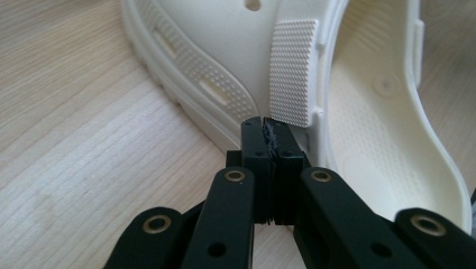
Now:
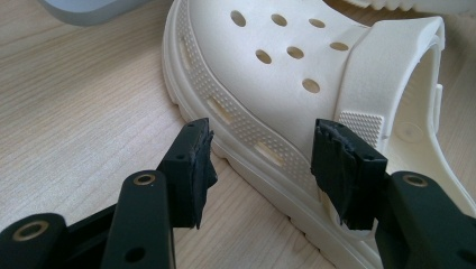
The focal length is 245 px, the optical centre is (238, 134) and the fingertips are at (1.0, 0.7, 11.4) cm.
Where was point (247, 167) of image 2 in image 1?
[198, 112]
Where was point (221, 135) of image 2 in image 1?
[170, 72]
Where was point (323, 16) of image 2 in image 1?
out of view
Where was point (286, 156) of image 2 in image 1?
[228, 90]
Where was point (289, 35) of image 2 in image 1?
out of view
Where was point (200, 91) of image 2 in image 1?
[147, 21]
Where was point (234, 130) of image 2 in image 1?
[179, 65]
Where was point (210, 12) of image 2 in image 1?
out of view
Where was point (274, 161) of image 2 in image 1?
[219, 99]
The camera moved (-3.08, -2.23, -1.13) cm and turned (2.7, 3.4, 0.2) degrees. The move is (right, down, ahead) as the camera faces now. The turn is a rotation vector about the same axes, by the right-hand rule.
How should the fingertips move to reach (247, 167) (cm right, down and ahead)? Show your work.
In image 1: (198, 112)
Lens distortion: small
With the camera's turn undone = (198, 112) rotated by (-2.7, -3.4, -0.2) degrees = (183, 124)
Disparity in x = 183 - 247 = -64 px
Pixels from centre = 183 - 238 = -55 px
Depth = (focal length · move right - pixels from centre · move ahead) / disparity = (245 · (-3.08) - (-55) · (-1.13)) / (-64) = (-754.6 - 62.15) / (-64) = -816.75 / (-64) = 12.8 cm
Right of the camera = (x - centre x) · depth / focal length = (247 - 238) · 12.8 / 245 = 0.5 cm
Down from the camera = (y - centre y) · depth / focal length = (167 - 134) · 12.8 / 245 = 1.7 cm
From the fingertips = (right, down, depth) - fingertips = (0.5, 1.7, 12.8) - (1.0, 0.7, 11.4) = (-0.5, 1.0, 1.4) cm
Would closing now pinch that exact spot? maybe
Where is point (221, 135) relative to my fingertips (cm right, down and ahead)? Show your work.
In image 1: (170, 72)
Lens distortion: small
With the camera's turn undone = (170, 72) rotated by (-2.7, -3.4, -0.2) degrees = (155, 83)
Disparity in x = 155 - 221 = -66 px
Pixels from centre = 155 - 238 = -83 px
Depth = (focal length · move right - pixels from centre · move ahead) / disparity = (245 · (-3.08) - (-83) · (-1.13)) / (-66) = (-754.6 - 93.79) / (-66) = -848.39 / (-66) = 12.9 cm
Right of the camera = (x - centre x) · depth / focal length = (221 - 238) · 12.9 / 245 = -0.9 cm
Down from the camera = (y - centre y) · depth / focal length = (135 - 134) · 12.9 / 245 = 0.1 cm
From the fingertips = (right, down, depth) - fingertips = (-0.9, 0.1, 12.9) - (1.0, 0.7, 11.4) = (-1.9, -0.6, 1.5) cm
Would closing now pinch that exact spot? no
